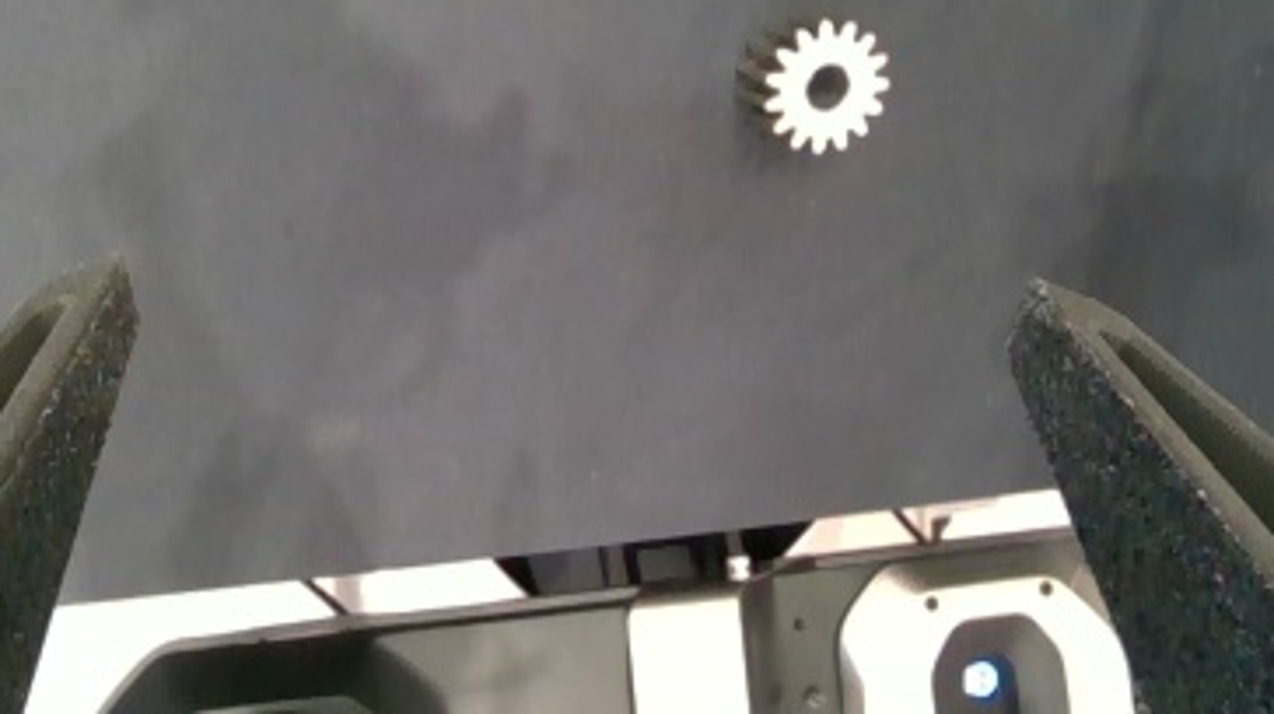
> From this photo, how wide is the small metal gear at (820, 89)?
Somewhere near 4.0 centimetres.
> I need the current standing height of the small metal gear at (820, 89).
I'd say 2.4 centimetres.
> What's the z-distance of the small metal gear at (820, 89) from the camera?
Depth: 37.0 centimetres.
